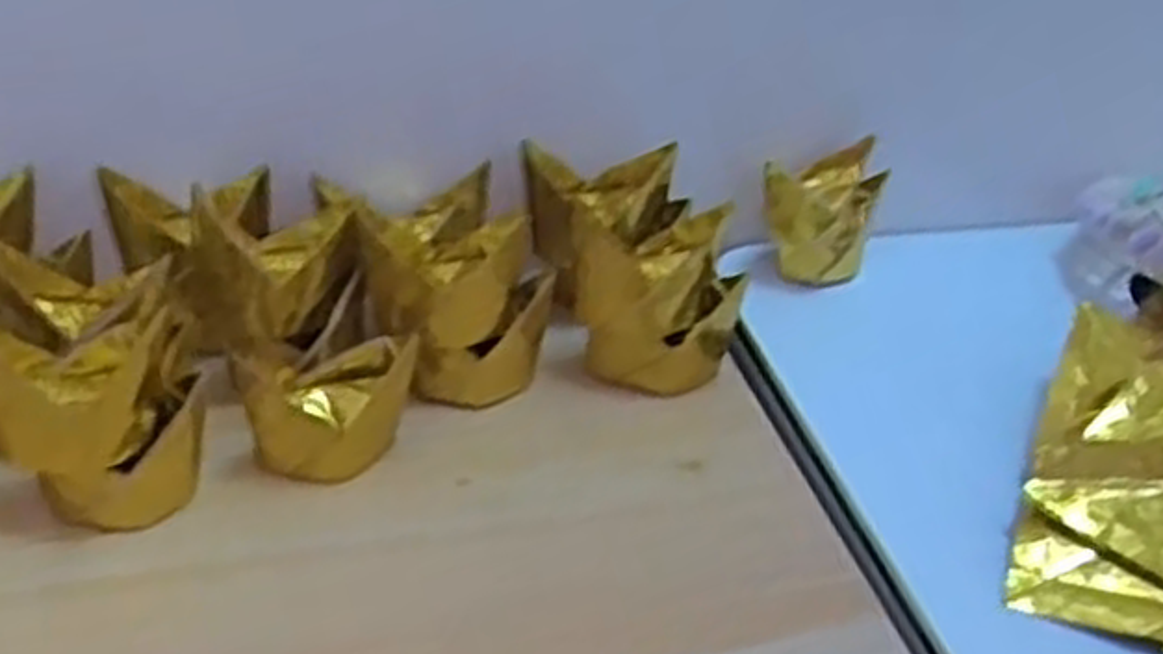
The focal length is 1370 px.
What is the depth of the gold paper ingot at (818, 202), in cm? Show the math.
Edge pixels: (830, 153), (829, 287)
Real size: about 5.4 cm
Apparent size = sqrt((830 - 829)^2 + (287 - 153)^2) = 134 px
Depth = focal length * real size / apparent size = 1370 * 5.4 / 134 = 55.2 cm
